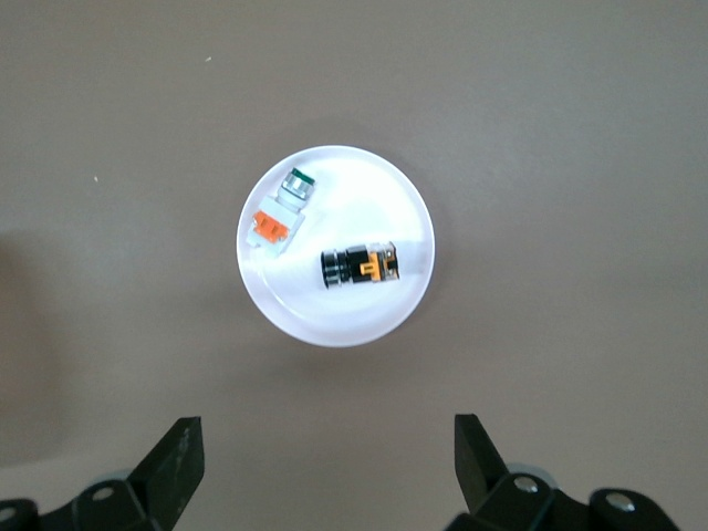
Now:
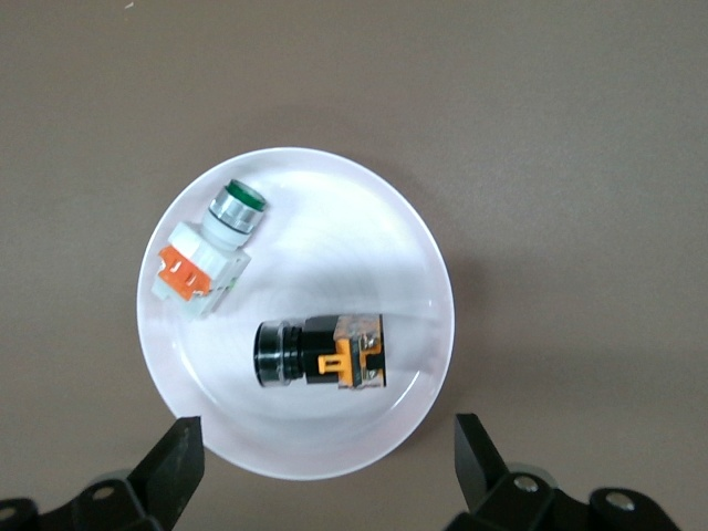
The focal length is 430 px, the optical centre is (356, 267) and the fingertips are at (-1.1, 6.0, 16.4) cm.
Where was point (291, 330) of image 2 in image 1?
[341, 253]
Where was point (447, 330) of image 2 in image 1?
[430, 247]
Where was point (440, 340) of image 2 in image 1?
[427, 253]
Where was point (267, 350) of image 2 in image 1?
[330, 265]
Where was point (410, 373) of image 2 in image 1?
[410, 275]
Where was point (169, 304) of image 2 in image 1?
[259, 249]
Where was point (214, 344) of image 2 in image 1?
[285, 274]
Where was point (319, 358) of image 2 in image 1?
[361, 265]
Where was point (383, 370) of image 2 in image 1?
[396, 269]
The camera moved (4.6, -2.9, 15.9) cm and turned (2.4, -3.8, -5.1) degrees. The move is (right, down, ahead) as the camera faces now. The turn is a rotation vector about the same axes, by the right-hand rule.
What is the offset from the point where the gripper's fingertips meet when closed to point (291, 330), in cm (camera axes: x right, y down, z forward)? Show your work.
In image 1: (341, 253)
Lens distortion: small
Without the rotation = (341, 253) rotated by (-2.4, 3.8, 5.1) degrees = (370, 271)
Shift in x = 370 - 291 = 79 px
Pixels from centre = 370 - 356 = 14 px
Depth = (focal length · move right - pixels from centre · move ahead) / shift = (430 · 4.6 - 14 · 15.9) / 79 = (1978 - 222.6) / 79 = 1755.4 / 79 = 22.2 cm
Right of the camera = (x - centre x) · depth / focal length = (291 - 356) · 22.2 / 430 = -3.4 cm
Down from the camera = (y - centre y) · depth / focal length = (330 - 267) · 22.2 / 430 = 3.3 cm
From the fingertips = (right, down, depth) - fingertips = (-3.4, 3.3, 22.2) - (-1.1, 6.0, 16.4) = (-2.3, -2.7, 5.8) cm
Between the fingers? no
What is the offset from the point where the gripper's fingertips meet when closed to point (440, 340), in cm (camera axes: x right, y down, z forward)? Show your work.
In image 1: (427, 253)
Lens distortion: small
Without the rotation = (427, 253) rotated by (-2.4, 3.8, 5.1) degrees = (457, 279)
Shift in y = 279 - 340 = -61 px
Pixels from centre = 279 - 267 = 12 px
Depth = (focal length · move down - pixels from centre · move ahead) / shift = (430 · (-2.9) - 12 · 15.9) / (-61) = (-1247 - 190.8) / (-61) = -1437.8 / (-61) = 23.6 cm
Right of the camera = (x - centre x) · depth / focal length = (440 - 356) · 23.6 / 430 = 4.6 cm
Down from the camera = (y - centre y) · depth / focal length = (340 - 267) · 23.6 / 430 = 4.0 cm
From the fingertips = (right, down, depth) - fingertips = (4.6, 4.0, 23.6) - (-1.1, 6.0, 16.4) = (5.7, -2.0, 7.2) cm
Between the fingers? no
